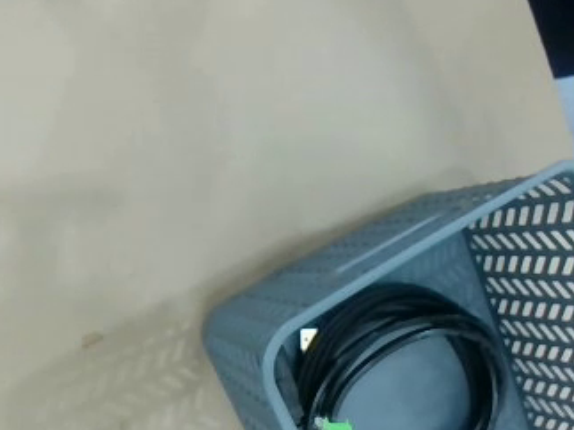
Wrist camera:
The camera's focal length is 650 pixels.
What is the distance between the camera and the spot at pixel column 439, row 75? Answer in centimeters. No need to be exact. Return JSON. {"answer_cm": 37}
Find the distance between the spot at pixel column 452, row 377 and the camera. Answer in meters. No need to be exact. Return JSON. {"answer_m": 0.41}
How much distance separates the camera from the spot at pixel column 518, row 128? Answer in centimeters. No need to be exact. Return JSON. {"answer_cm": 37}
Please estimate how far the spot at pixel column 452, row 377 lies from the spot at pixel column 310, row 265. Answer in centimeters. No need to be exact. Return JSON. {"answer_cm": 15}
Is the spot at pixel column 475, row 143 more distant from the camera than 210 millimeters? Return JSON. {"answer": true}
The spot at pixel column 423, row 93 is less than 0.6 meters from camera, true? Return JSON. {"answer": true}
